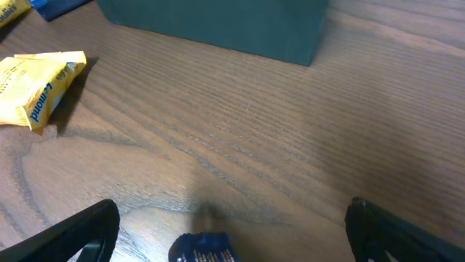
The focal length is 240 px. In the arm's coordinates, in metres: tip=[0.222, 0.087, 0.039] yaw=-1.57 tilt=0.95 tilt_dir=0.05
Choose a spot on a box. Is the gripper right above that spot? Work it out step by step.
Box: at (217, 26)
Spot straight below the gripper: (236, 231)
Offset right in the image ≈ -0.013 m
Offset up in the image ≈ 0.145 m
Image right, in the arm's axes = (cos(yaw), sin(yaw)) = (cos(-1.57), sin(-1.57)) = (0.001, -1.000)
Image up, in the arm's axes = (-sin(yaw), cos(yaw)) = (1.000, 0.001)
Move = offset right · image right + offset up · image up = -0.013 · (0.001, -1.000) + 0.145 · (1.000, 0.001) = (0.145, 0.013) m
New position = tip + move = (0.222, 0.087) + (0.145, 0.013) = (0.367, 0.100) m
Length of the move = √(0.145² + 0.013²) = 0.146 m
Lined up (within 0.02 m)? 0.146 ≥ 0.02, so no
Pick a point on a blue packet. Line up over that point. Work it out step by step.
Blue packet: at (203, 249)
Spot straight below the gripper: (236, 231)
Offset right in the image ≈ -0.016 m
Offset up in the image ≈ -0.011 m
Image right, in the arm's axes = (cos(yaw), sin(yaw)) = (cos(-1.57), sin(-1.57)) = (0.001, -1.000)
Image up, in the arm's axes = (-sin(yaw), cos(yaw)) = (1.000, 0.001)
Move = offset right · image right + offset up · image up = -0.016 · (0.001, -1.000) + (-0.011) · (1.000, 0.001) = (-0.011, 0.016) m
New position = tip + move = (0.222, 0.087) + (-0.011, 0.016) = (0.211, 0.103) m
Length of the move = √((-0.011)² + 0.016²) = 0.019 m
Lined up before the move (within 0.02 m)? 0.019 < 0.02, so yes
